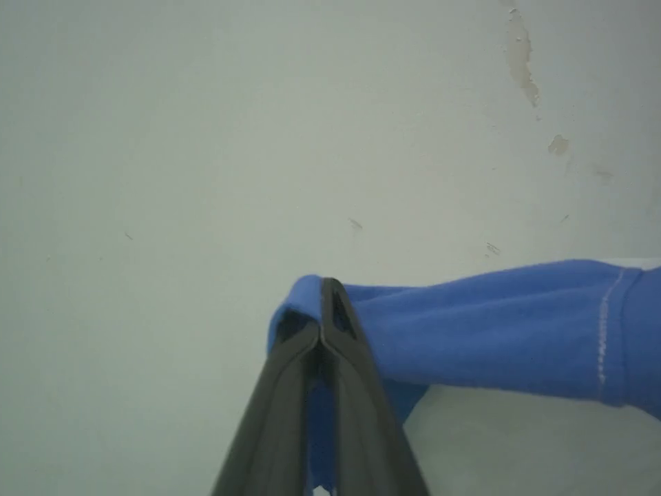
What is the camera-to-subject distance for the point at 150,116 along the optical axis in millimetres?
313

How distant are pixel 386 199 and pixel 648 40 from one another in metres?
0.27

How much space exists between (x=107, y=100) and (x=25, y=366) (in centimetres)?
27.9

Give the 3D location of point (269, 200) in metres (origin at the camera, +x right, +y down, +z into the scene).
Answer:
(-0.056, -0.042, 0.310)

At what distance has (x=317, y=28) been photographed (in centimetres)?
30.2

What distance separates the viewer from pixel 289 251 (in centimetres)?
31.3

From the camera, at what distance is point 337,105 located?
0.30 m

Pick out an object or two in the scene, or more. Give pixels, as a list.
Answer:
- garment [511,324]

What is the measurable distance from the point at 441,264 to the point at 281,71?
8.94 inches

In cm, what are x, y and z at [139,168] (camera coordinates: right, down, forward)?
(-17.9, -7.4, 31.5)

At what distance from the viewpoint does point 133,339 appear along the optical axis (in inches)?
13.04

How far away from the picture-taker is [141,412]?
1.112 ft

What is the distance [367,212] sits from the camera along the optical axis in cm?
30.6

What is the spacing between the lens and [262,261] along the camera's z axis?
315 millimetres

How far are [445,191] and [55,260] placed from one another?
374mm
